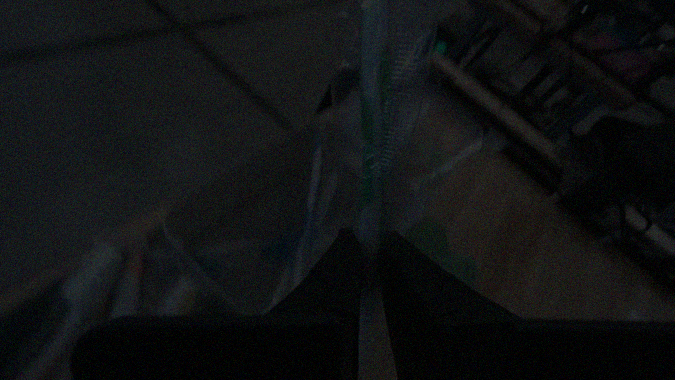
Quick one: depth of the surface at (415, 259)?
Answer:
Looks like 83 millimetres.
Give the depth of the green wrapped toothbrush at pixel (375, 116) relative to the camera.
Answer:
Approximately 95 millimetres.
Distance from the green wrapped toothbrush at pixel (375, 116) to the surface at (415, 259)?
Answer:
Approximately 40 millimetres.
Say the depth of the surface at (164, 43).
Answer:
That's 1700 millimetres.
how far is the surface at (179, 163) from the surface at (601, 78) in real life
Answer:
That's roughly 1672 millimetres.
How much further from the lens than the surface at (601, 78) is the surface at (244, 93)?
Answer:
424 millimetres behind.
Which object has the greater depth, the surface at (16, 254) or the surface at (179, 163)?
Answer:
It would be the surface at (179, 163).
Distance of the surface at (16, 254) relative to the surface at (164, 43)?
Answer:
The distance is about 1189 millimetres.
